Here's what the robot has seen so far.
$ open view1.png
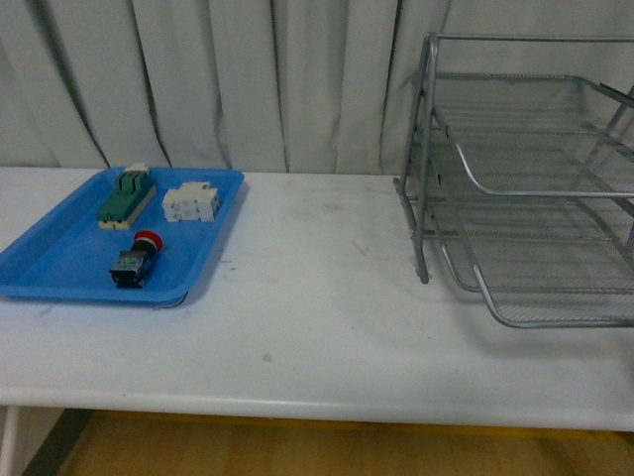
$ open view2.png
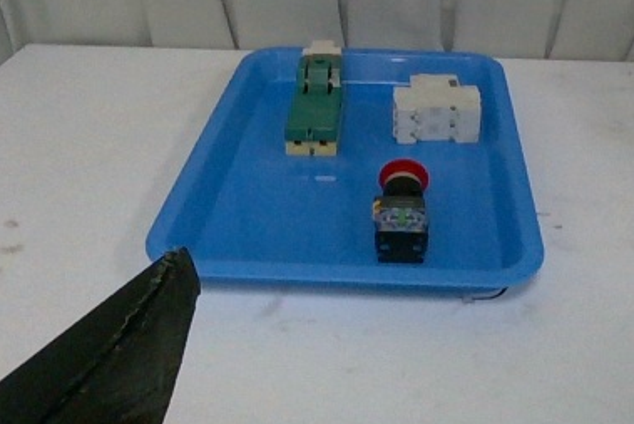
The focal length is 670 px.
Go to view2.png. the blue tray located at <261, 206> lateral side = Left
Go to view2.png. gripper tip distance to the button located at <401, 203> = 14.6 inches
